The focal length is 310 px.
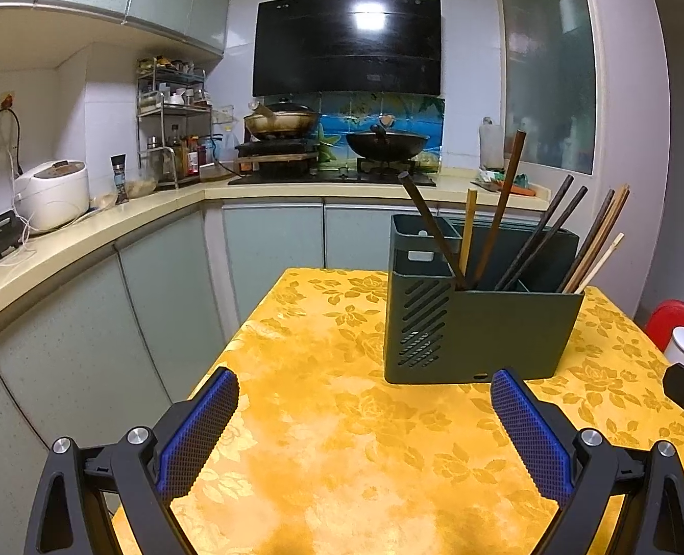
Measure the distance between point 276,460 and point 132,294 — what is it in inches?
26.88

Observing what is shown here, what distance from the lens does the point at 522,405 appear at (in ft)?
0.252

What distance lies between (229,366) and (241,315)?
899 millimetres

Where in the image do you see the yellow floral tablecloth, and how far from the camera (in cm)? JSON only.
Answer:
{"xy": [312, 430], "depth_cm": 25.9}

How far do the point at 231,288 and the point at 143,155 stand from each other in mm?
711

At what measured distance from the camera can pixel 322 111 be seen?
135.3 centimetres

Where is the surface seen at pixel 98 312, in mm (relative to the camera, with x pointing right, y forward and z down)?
(-564, 560, 75)

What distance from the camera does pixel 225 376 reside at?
91 mm

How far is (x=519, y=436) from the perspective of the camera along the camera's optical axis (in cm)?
7.5

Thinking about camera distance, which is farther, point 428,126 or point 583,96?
point 428,126

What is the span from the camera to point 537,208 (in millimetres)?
881

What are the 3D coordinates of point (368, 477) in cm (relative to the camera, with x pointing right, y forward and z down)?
(1.9, 21.2, 15.9)

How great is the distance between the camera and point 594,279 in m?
0.685

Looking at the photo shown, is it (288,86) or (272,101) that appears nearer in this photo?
(288,86)

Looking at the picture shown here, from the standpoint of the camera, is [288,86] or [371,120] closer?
[288,86]

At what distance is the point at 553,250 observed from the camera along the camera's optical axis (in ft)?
0.913

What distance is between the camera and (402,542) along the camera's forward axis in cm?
15.7

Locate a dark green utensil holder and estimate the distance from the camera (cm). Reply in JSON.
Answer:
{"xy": [486, 334], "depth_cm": 27.8}

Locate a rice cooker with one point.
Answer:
(51, 196)

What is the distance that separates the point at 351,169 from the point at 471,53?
0.856 m
